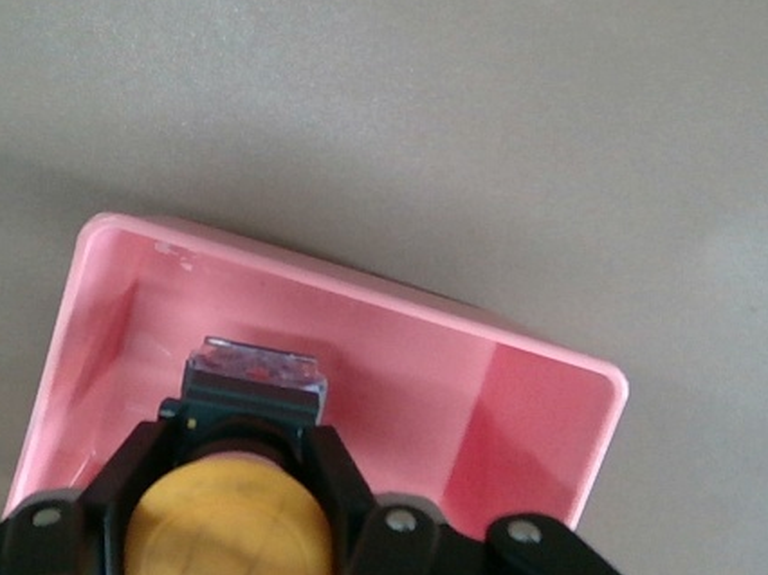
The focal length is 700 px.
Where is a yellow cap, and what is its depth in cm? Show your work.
Position in the image: (229, 539)
Edge pixels: (125, 547), (330, 547)
Apparent size = 330 − 125 = 205 px
Real size ≈ 3.8 cm
Distance from the camera = focal length × real size ÷ apparent size = 700 × 3.8 ÷ 205 = 13.0 cm
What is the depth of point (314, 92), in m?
0.236
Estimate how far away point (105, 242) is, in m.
0.176
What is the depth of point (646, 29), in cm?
23.7
